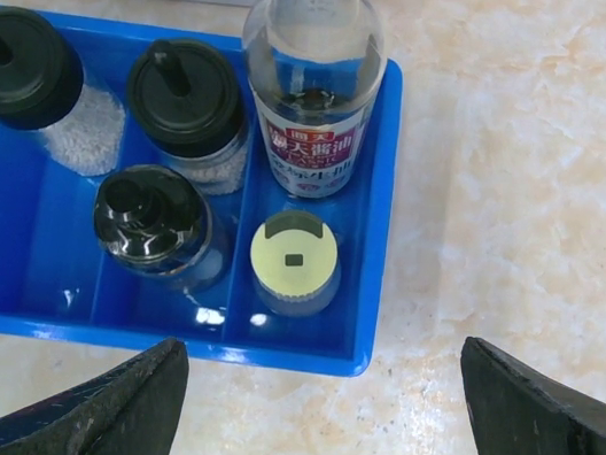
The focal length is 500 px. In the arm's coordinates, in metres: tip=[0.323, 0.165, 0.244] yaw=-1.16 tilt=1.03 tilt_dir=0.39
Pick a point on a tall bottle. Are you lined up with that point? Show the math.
Tall bottle: at (311, 39)
Where the gripper would land if lowered straight down: (320, 353)
Offset right in the picture ~ -0.006 m
Offset up in the picture ~ 0.119 m
Picture right, in the arm's axes = (cos(yaw), sin(yaw)) = (cos(-1.16), sin(-1.16)) = (0.399, -0.917)
Picture up, in the arm's axes = (-sin(yaw), cos(yaw)) = (0.917, 0.399)
Move = offset right * picture right + offset up * picture up = -0.006 * (0.399, -0.917) + 0.119 * (0.917, 0.399) = (0.107, 0.053) m
New position = tip + move = (0.323, 0.165) + (0.107, 0.053) = (0.430, 0.218) m
Distance to move = sqrt(0.107**2 + 0.053**2) = 0.119 m
Lined up (within 0.02 m)? 0.119 >= 0.02, so no
